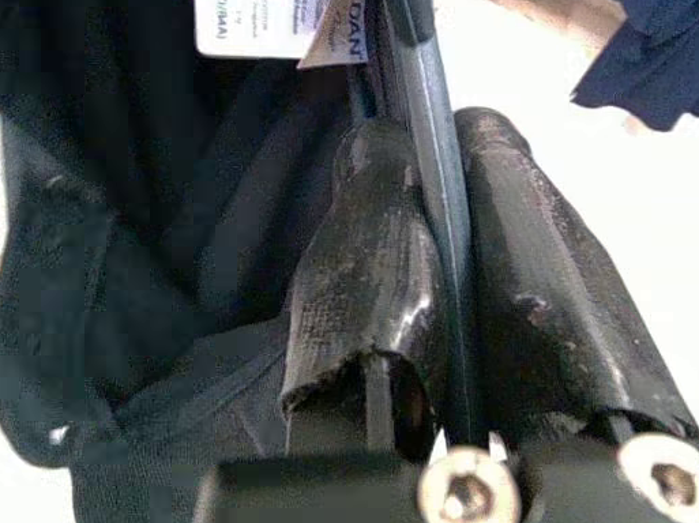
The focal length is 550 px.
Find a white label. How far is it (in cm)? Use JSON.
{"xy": [274, 7], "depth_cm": 11.2}
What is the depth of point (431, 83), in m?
0.064
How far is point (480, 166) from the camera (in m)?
0.071
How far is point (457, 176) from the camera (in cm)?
6.6
